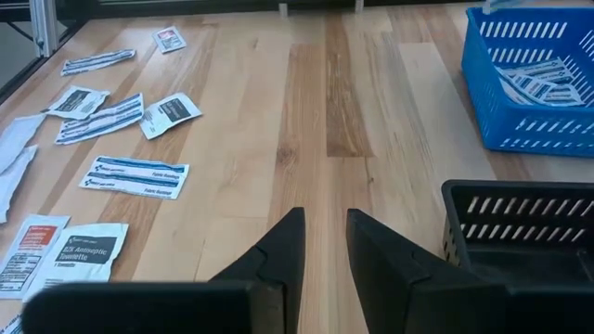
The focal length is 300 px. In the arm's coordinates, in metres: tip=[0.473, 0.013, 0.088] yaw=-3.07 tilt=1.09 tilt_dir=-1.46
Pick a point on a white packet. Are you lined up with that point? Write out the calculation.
White packet: at (40, 230)
Spot straight below the gripper: (325, 305)
Offset right in the image ≈ -0.216 m
Offset up in the image ≈ 0.057 m
Image right, in the arm's axes = (cos(yaw), sin(yaw)) = (cos(-3.07), sin(-3.07)) = (-0.997, -0.072)
Image up, in the arm's axes = (-sin(yaw), cos(yaw)) = (0.072, -0.997)
Move = offset right × image right + offset up × image up = -0.216 × (-0.997, -0.072) + 0.057 × (0.072, -0.997) = (0.219, -0.041) m
Target = tip + move = (0.473, 0.013) + (0.219, -0.041) = (0.692, -0.028) m
Length of the move = √(0.219² + (-0.041)²) = 0.223 m
Lined up (within 0.02 m)? 0.223 ≥ 0.02, so no
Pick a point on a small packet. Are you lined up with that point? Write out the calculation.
Small packet: at (174, 109)
Spot straight below the gripper: (325, 305)
Offset right in the image ≈ -0.145 m
Offset up in the image ≈ 0.190 m
Image right, in the arm's axes = (cos(yaw), sin(yaw)) = (cos(-3.07), sin(-3.07)) = (-0.997, -0.072)
Image up, in the arm's axes = (-sin(yaw), cos(yaw)) = (0.072, -0.997)
Move = offset right × image right + offset up × image up = -0.145 × (-0.997, -0.072) + 0.190 × (0.072, -0.997) = (0.158, -0.179) m
Target = tip + move = (0.473, 0.013) + (0.158, -0.179) = (0.631, -0.166) m
Length of the move = √(0.158² + (-0.179)²) = 0.239 m
Lined up (within 0.02 m)? 0.239 ≥ 0.02, so no
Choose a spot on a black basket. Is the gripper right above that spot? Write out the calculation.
Black basket: at (518, 233)
Spot straight below the gripper: (325, 305)
Offset right in the image ≈ 0.123 m
Offset up in the image ≈ 0.036 m
Image right, in the arm's axes = (cos(yaw), sin(yaw)) = (cos(-3.07), sin(-3.07)) = (-0.997, -0.072)
Image up, in the arm's axes = (-sin(yaw), cos(yaw)) = (0.072, -0.997)
Move = offset right × image right + offset up × image up = 0.123 × (-0.997, -0.072) + 0.036 × (0.072, -0.997) = (-0.120, -0.045) m
Target = tip + move = (0.473, 0.013) + (-0.120, -0.045) = (0.353, -0.032) m
Length of the move = √((-0.120)² + (-0.045)²) = 0.128 m
Lined up (within 0.02 m)? 0.128 ≥ 0.02, so no
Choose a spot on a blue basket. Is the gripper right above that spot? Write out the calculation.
Blue basket: at (518, 36)
Spot straight below the gripper: (325, 305)
Offset right in the image ≈ 0.206 m
Offset up in the image ≈ 0.239 m
Image right, in the arm's axes = (cos(yaw), sin(yaw)) = (cos(-3.07), sin(-3.07)) = (-0.997, -0.072)
Image up, in the arm's axes = (-sin(yaw), cos(yaw)) = (0.072, -0.997)
Move = offset right × image right + offset up × image up = 0.206 × (-0.997, -0.072) + 0.239 × (0.072, -0.997) = (-0.188, -0.253) m
Target = tip + move = (0.473, 0.013) + (-0.188, -0.253) = (0.285, -0.240) m
Length of the move = √((-0.188)² + (-0.253)²) = 0.315 m
Lined up (within 0.02 m)? 0.315 ≥ 0.02, so no
